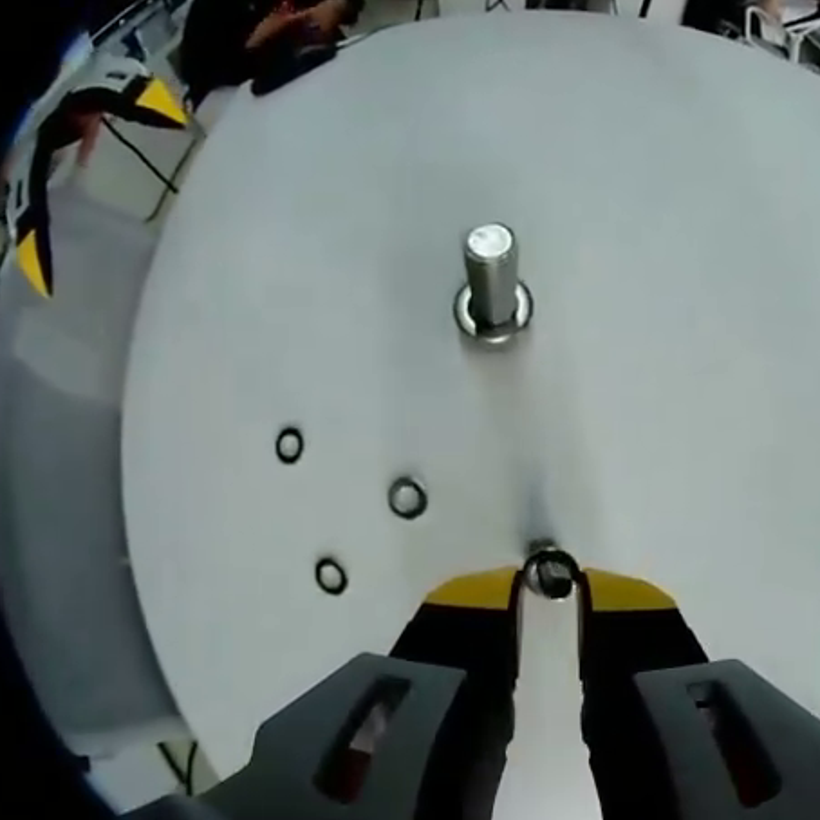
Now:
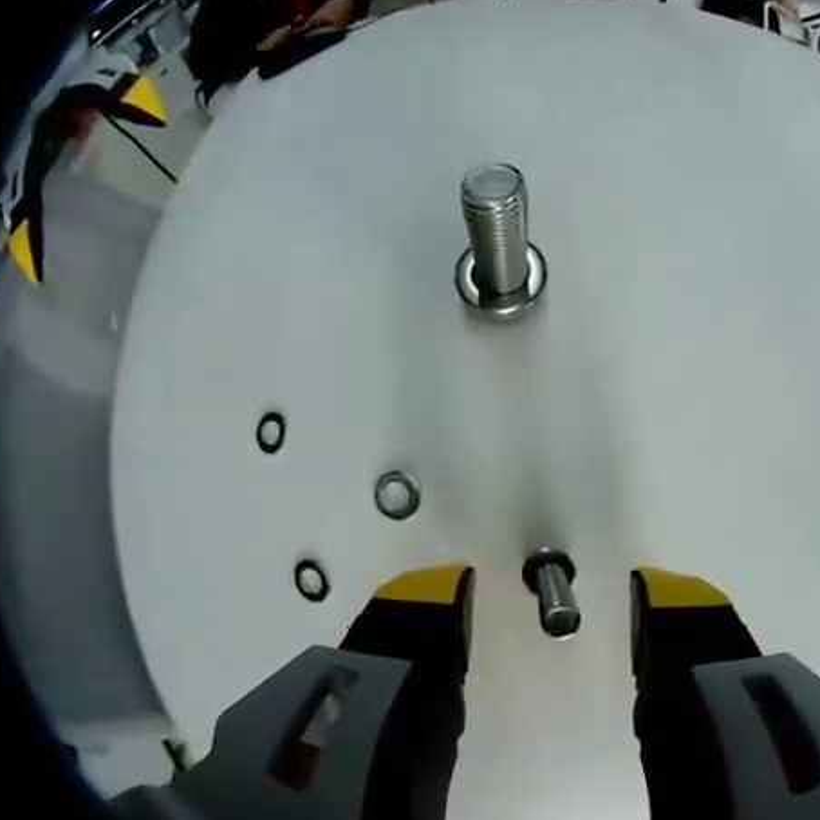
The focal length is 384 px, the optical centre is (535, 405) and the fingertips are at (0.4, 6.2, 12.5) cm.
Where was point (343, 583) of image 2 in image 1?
[358, 577]
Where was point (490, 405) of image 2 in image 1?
[487, 420]
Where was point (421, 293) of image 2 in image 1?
[421, 321]
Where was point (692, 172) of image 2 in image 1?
[665, 197]
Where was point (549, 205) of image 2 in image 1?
[533, 227]
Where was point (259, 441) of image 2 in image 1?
[278, 453]
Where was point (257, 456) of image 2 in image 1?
[276, 466]
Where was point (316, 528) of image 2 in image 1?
[334, 528]
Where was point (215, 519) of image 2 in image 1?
[236, 525]
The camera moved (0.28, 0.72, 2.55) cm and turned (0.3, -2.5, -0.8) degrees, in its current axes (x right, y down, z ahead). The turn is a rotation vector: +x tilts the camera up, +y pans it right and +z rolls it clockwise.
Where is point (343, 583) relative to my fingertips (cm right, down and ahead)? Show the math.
Match in image 1: (358, 577)
Lens distortion: too large to triangulate
Depth ≈ 13.4 cm
Right of the camera ≈ -8.1 cm
Down from the camera ≈ 7.5 cm
From the fingertips = (right, down, depth) - fingertips = (-8.1, 7.5, 13.4) - (0.4, 6.2, 12.5) = (-8.5, 1.3, 0.9) cm
If I closed now, would that point be between the fingertips? no
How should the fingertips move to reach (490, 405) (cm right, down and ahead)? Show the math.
Match in image 1: (487, 420)
Lens distortion: small
Without the rotation = (487, 420) rotated by (-0.3, 2.5, 0.8) degrees = (504, 421)
Shift in y = 421 - 405 = 16 px
Pixels from centre = 421 - 405 = 16 px
Depth = (focal length · move down - pixels from centre · move ahead) / shift = (384 · 0.72 - 16 · 2.55) / 16 = (276.48 - 40.8) / 16 = 235.68 / 16 = 14.7 cm
Right of the camera = (x - centre x) · depth / focal length = (490 - 535) · 14.7 / 384 = -1.7 cm
Down from the camera = (y - centre y) · depth / focal length = (405 - 405) · 14.7 / 384 = 0.0 cm
From the fingertips = (right, down, depth) - fingertips = (-1.7, 0.0, 14.7) - (0.4, 6.2, 12.5) = (-2.1, -6.2, 2.2) cm
If I closed now, would that point be between the fingertips? no
